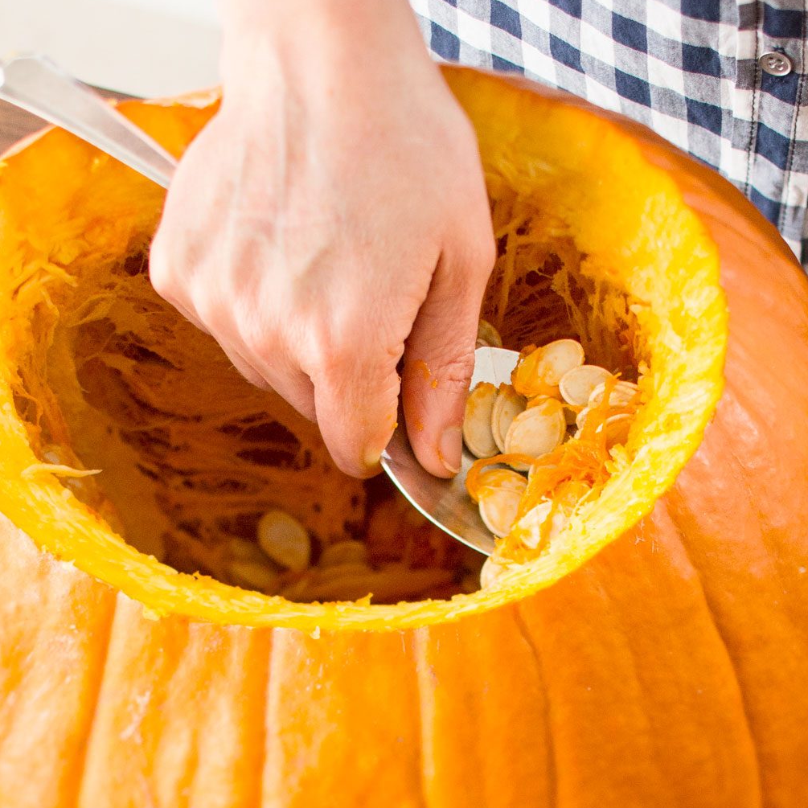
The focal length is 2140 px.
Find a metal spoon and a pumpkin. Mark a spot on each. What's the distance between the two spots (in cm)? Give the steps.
Metal spoon: at (158, 166), depth ≈ 56.8 cm
Pumpkin: at (364, 726), depth ≈ 51.6 cm
Difference in the image plane ≈ 15.5 cm
Depth difference = 56.8 - 51.6 = 5.2 cm
Total distance = √(difference in the image plane² + depth difference²) = √(15.5² + 5.2²) = 16.3 cm
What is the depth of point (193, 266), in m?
0.55
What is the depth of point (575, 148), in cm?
58.7
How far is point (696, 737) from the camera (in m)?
0.55
